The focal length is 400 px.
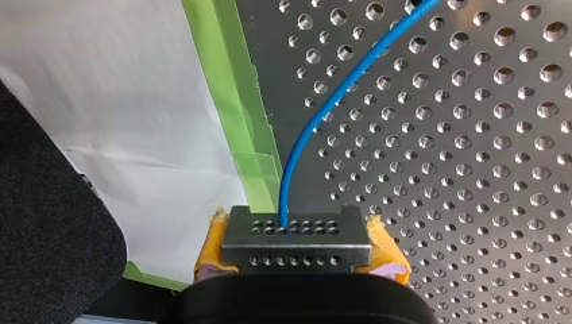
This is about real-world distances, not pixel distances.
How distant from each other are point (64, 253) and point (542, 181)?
518mm

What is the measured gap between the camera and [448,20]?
7.81 inches

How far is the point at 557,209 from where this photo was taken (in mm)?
239

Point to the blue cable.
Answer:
(283, 196)

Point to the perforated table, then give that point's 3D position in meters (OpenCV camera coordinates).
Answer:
(471, 168), at (0.110, -0.003, 0.244)

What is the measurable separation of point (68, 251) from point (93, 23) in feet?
1.063

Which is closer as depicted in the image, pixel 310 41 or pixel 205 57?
pixel 310 41

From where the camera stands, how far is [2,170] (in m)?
0.456

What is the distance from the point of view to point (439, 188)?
26.2cm

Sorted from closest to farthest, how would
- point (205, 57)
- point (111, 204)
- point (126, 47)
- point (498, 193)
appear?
1. point (498, 193)
2. point (205, 57)
3. point (126, 47)
4. point (111, 204)

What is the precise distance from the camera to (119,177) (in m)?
0.458

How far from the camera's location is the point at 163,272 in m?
0.534

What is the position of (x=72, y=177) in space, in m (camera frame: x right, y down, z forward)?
(-0.270, 0.005, 0.511)

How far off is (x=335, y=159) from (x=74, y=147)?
0.334 metres

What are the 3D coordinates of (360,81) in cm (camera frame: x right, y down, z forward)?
(4.3, -5.4, 23.8)

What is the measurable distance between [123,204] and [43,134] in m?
0.122

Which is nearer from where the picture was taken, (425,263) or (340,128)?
(340,128)

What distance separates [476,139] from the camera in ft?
0.757

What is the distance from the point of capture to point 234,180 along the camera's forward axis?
34.7cm
